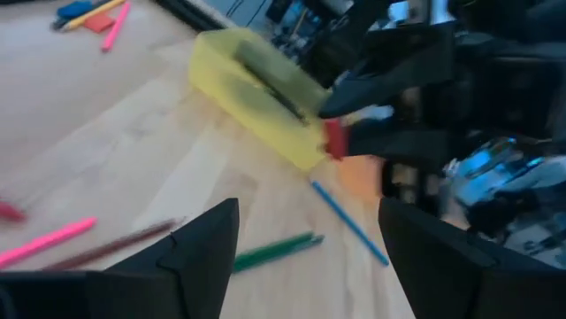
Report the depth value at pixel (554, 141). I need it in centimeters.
14.9
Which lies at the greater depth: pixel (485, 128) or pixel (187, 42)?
pixel (187, 42)
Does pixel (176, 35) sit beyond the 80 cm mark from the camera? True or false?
False
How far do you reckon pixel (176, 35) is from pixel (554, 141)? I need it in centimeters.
52.4
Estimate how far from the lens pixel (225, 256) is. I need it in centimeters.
8.8
